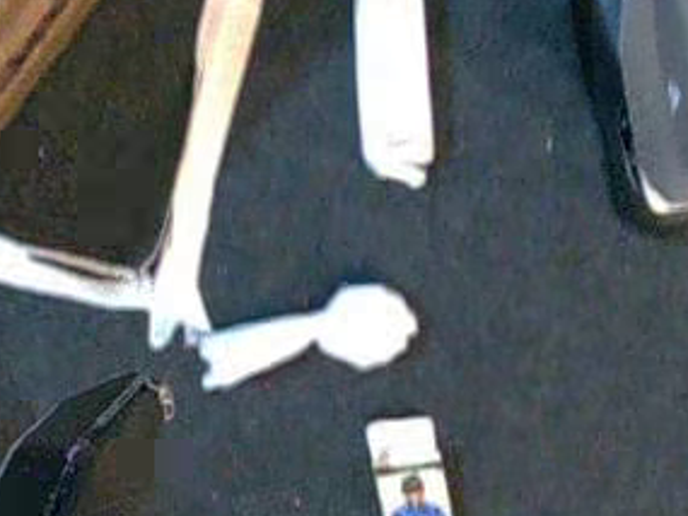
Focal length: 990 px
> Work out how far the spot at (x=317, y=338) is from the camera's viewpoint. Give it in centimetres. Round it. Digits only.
62
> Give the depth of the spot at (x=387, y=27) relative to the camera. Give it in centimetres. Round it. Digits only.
56
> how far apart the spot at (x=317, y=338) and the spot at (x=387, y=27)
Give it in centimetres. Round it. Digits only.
20
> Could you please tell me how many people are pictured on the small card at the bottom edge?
There is one person pictured on the card.
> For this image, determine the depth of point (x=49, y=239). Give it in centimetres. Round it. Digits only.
64
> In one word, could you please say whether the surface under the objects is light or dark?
Dark
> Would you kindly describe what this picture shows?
A blurry close-up shows several pale, elongated items, one with a rounded end, and a small card with a picture on it, all lying on a plain surface.
